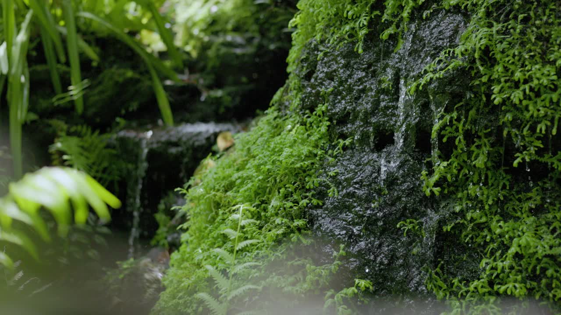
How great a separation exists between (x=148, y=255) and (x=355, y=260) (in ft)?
9.45

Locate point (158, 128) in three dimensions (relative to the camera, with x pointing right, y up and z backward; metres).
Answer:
(-1.60, 0.38, -4.84)

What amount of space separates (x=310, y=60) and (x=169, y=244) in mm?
2469

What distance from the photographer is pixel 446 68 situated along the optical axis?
1.84 m

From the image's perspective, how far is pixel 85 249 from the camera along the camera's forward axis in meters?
3.99

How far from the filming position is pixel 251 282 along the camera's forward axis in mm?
2035

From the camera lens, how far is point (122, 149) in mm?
4719

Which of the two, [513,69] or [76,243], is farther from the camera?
[76,243]

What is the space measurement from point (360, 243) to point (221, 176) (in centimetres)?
114

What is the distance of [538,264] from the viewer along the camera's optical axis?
1.60 m

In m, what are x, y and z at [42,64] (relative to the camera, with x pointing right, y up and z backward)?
(-3.17, 1.24, -4.90)

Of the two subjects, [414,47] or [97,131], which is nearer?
[414,47]

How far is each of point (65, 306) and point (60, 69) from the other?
3126 mm

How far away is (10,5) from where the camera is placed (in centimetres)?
272

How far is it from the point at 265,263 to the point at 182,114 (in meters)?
3.60

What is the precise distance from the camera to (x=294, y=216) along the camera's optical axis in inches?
86.0

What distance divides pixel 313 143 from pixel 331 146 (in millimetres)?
117

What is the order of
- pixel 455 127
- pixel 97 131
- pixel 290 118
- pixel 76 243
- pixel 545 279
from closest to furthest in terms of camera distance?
1. pixel 545 279
2. pixel 455 127
3. pixel 290 118
4. pixel 76 243
5. pixel 97 131

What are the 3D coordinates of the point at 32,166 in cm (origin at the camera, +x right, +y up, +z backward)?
(-298, -11, -442)

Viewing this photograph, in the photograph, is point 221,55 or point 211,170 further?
point 221,55

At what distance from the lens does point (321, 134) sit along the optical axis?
2.38 metres

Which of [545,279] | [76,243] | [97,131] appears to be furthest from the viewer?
[97,131]

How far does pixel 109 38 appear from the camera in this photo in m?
5.11
